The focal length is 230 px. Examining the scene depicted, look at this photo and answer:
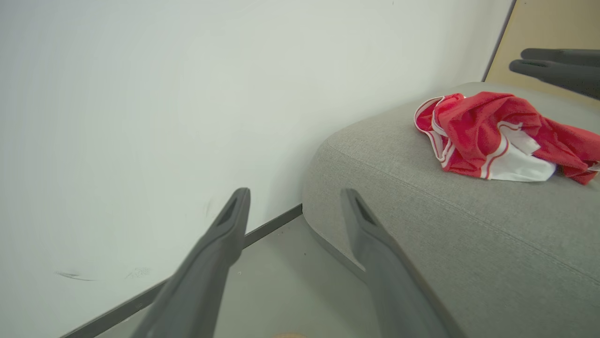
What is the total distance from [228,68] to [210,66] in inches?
1.27

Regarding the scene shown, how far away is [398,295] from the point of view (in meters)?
0.064

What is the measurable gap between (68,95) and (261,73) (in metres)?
0.292

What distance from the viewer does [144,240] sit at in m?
0.430

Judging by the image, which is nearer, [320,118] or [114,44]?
[114,44]

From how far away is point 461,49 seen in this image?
1.045m

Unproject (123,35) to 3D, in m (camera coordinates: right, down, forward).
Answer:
(-0.230, -0.184, 0.280)

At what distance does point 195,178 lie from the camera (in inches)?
17.61

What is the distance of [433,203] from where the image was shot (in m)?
0.334

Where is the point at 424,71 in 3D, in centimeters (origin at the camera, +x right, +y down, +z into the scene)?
(47.7, -41.5, 87.8)

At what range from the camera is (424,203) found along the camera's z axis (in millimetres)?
341

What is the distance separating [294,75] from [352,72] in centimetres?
20.1

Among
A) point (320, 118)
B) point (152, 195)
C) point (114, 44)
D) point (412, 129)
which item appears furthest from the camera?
point (320, 118)

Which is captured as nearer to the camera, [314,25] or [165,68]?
[165,68]

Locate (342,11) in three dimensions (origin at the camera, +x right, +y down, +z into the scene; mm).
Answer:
(88, -364, 490)

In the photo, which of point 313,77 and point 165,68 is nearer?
point 165,68

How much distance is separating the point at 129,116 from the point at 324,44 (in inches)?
16.05

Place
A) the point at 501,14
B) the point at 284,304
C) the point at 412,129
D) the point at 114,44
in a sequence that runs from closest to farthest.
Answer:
1. the point at 114,44
2. the point at 412,129
3. the point at 284,304
4. the point at 501,14

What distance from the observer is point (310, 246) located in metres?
0.656

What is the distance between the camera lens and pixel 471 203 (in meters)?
0.313

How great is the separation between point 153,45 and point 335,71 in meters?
0.399

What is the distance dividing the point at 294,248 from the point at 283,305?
0.165 meters

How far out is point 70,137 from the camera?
289 mm
